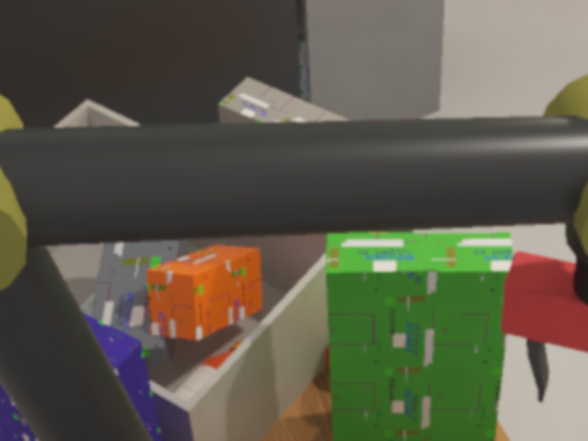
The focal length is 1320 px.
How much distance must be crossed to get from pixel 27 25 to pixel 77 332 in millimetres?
861

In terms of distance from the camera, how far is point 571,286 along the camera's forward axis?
102.9 cm

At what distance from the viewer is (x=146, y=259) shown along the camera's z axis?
1543 millimetres

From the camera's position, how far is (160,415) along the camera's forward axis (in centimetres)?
135.3

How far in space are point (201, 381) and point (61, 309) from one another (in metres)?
0.571

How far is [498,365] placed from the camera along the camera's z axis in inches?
53.29

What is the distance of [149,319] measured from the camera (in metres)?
1.475

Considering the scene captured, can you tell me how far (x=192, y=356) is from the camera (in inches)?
61.75

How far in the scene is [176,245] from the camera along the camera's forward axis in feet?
5.072

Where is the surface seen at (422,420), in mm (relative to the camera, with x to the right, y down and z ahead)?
(139, 217, 1427)

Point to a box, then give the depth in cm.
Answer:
(417, 337), 132.5 cm

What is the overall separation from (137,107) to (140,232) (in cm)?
103.8

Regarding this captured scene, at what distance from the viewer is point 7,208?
31.60 inches

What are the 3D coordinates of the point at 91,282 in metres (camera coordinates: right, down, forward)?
(-0.252, 0.077, 1.659)
